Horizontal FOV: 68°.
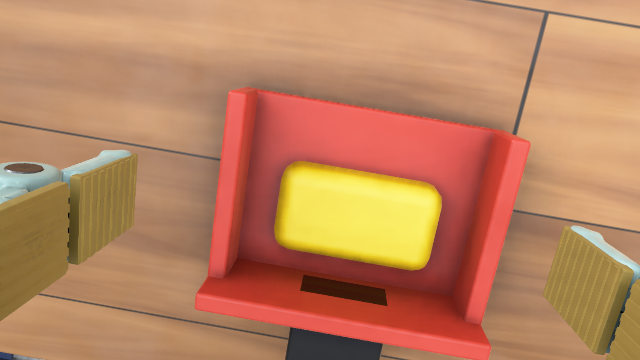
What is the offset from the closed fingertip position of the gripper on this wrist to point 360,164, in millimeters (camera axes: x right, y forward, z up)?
(13, 67, 27)

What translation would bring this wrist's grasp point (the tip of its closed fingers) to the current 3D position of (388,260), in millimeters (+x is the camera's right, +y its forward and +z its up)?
(28, 61, -26)

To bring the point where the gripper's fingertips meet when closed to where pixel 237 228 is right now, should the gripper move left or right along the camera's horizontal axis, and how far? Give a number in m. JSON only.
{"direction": "left", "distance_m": 0.056}

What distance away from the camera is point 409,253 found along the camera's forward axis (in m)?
0.26

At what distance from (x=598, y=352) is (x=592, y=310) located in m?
0.01

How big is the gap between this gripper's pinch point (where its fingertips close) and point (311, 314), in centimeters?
6.2

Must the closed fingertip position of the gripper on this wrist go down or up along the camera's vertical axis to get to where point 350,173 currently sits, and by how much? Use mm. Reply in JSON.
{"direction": "up", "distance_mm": 22}

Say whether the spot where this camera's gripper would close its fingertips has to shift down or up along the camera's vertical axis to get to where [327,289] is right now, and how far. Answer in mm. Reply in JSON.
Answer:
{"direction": "down", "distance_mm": 42}

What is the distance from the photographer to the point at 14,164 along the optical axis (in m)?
0.15

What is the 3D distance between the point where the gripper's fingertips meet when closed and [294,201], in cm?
6.1

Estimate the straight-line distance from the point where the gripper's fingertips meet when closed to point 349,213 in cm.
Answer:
5.6

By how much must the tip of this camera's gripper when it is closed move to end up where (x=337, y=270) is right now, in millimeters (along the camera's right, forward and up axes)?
(1, 83, -35)

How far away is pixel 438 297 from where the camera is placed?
0.903ft

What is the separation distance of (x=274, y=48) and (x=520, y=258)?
190 millimetres

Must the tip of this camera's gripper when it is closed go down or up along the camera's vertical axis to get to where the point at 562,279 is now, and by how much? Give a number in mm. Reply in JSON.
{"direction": "down", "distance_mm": 21}

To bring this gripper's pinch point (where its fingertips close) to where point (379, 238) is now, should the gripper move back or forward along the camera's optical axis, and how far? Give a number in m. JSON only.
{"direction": "forward", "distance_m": 0.058}

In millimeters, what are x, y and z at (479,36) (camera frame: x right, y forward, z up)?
(86, 255, 78)

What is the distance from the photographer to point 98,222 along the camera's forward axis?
0.562 feet

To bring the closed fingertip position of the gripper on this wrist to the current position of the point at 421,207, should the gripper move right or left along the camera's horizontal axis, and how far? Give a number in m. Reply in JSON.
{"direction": "right", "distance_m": 0.044}

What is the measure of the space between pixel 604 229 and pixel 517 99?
0.09 m
